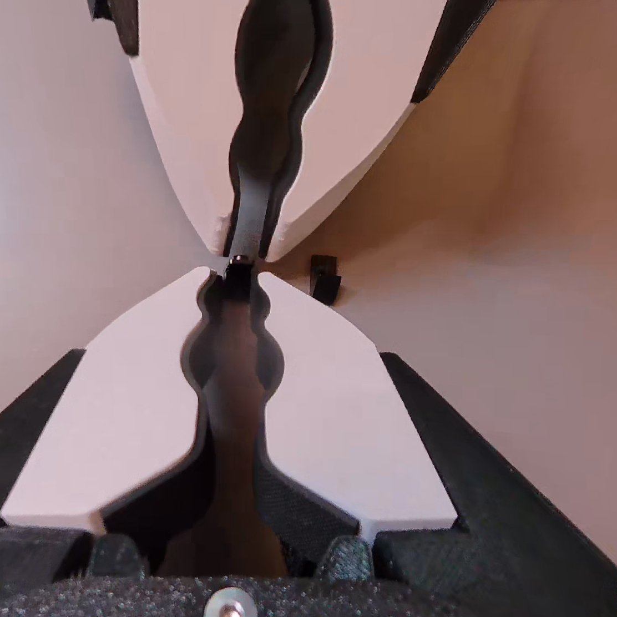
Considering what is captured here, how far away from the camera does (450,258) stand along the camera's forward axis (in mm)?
170

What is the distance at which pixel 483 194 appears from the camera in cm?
17.7

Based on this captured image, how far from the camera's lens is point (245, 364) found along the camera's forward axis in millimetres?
142

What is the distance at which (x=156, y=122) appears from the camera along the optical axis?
10.2cm

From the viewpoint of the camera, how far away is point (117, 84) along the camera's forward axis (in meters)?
0.142

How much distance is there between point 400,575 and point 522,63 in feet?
0.645

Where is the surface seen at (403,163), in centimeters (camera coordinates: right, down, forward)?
(3.2, -5.2, 17.0)

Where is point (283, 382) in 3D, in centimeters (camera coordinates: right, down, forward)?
(-0.6, 1.4, 8.7)

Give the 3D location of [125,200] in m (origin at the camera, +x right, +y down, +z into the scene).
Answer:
(-0.061, -0.035, 0.138)

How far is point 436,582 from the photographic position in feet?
0.195

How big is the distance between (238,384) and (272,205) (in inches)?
2.27

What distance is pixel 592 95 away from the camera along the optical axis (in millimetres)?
198

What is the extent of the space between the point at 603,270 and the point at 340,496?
0.163 meters

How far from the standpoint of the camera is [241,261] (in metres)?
0.140

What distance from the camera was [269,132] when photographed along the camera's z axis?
0.511 feet
